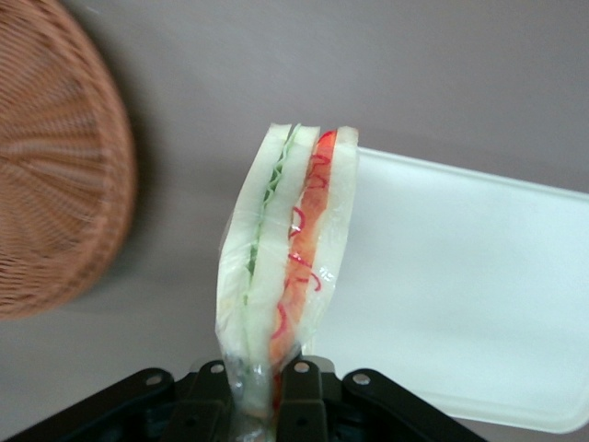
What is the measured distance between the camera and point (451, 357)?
382 millimetres

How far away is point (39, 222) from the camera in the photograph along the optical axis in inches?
12.85

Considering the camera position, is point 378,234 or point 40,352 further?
point 40,352

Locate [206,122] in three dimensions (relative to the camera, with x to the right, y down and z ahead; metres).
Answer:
(-0.079, -0.091, 0.312)

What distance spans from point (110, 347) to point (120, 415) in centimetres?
33.4

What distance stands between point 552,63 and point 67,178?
0.428m

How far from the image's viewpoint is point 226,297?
140mm

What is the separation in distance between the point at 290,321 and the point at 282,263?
0.023 m

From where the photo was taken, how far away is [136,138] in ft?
1.034

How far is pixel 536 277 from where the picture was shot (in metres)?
0.354

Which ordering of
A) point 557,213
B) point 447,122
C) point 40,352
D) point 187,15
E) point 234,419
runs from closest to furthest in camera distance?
point 234,419
point 187,15
point 447,122
point 557,213
point 40,352

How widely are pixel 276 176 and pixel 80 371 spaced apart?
365mm

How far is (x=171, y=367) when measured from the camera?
15.31 inches

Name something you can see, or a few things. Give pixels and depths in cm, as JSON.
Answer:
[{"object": "sandwich", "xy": [288, 259], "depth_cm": 14.7}]

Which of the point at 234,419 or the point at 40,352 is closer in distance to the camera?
the point at 234,419

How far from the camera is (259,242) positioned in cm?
15.1

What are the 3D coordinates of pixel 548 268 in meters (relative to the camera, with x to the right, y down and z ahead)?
(0.250, 0.042, 0.351)

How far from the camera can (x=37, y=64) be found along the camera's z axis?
0.940 ft
